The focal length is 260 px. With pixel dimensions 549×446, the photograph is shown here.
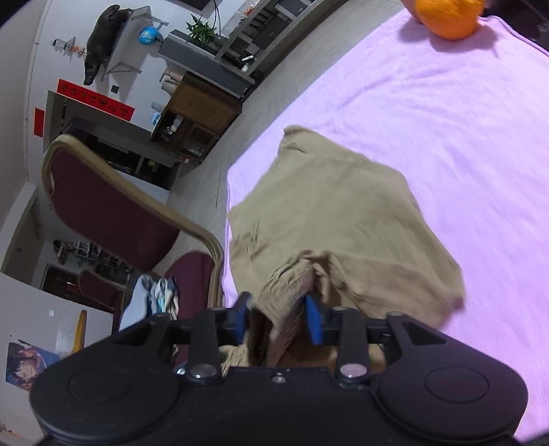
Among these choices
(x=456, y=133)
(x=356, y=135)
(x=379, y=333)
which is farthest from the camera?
(x=356, y=135)

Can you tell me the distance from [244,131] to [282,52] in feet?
2.841

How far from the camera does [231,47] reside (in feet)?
5.715

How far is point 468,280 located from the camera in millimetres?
169

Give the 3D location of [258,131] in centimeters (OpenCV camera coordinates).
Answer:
(-14.7, -71.0, 161.1)

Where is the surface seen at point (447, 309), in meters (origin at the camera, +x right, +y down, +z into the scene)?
(0.137, 0.059, 0.170)

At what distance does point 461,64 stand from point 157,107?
106.37 inches

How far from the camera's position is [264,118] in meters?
1.622

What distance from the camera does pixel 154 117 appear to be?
223.9 centimetres

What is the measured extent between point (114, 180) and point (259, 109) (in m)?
1.546

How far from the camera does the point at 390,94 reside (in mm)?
297

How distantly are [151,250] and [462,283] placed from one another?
2.256 feet

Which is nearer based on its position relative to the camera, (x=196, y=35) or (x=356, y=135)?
(x=356, y=135)

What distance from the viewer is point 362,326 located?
8.2 cm

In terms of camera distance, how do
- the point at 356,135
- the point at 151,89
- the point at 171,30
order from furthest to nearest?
the point at 151,89 → the point at 171,30 → the point at 356,135

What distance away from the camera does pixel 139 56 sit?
1.683 m

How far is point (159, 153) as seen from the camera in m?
3.520

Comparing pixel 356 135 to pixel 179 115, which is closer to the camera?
pixel 356 135

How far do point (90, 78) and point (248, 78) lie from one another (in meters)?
1.585

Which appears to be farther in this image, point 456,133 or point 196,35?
point 196,35

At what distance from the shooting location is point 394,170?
0.839ft

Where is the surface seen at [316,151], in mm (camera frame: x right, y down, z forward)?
(54, -129, 368)

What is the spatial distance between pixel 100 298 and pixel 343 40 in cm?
295.7
